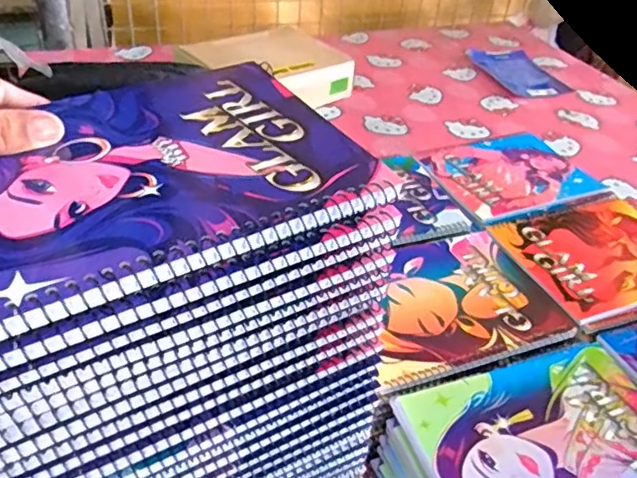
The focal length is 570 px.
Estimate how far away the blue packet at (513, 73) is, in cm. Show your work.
Edges: (467, 52), (571, 90)
Physical size: about 24.8 cm
Size in pixels = sqrt((571 - 467)^2 + (90 - 52)^2) = 111 px
Distance from the camera = focal length * physical size / size in pixels = 570 * 24.8 / 111 = 127.4 cm
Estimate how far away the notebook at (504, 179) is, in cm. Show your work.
Edges: (420, 158), (611, 192)
Physical size: about 24.5 cm
Size in pixels = sqrt((611 - 420)^2 + (192 - 158)^2) = 194 px
Distance from the camera = focal length * physical size / size in pixels = 570 * 24.5 / 194 = 72.0 cm
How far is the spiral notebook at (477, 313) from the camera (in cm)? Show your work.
Edges: (377, 378), (572, 319)
Physical size: about 19.2 cm
Size in pixels = sqrt((572 - 377)^2 + (378 - 319)^2) = 204 px
Distance from the camera = focal length * physical size / size in pixels = 570 * 19.2 / 204 = 53.6 cm
